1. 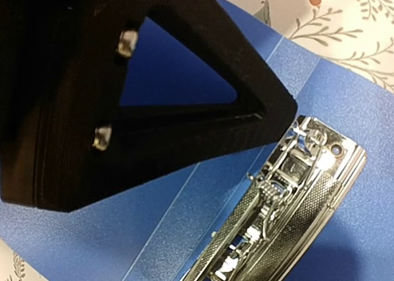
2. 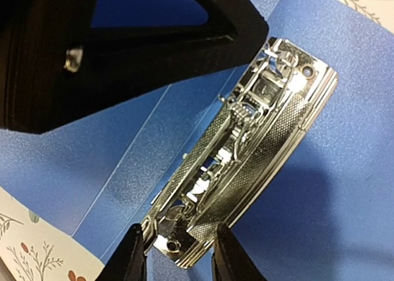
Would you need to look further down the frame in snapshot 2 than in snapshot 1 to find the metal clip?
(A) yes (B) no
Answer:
(B)
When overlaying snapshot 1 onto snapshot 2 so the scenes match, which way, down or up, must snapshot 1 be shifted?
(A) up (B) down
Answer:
(A)
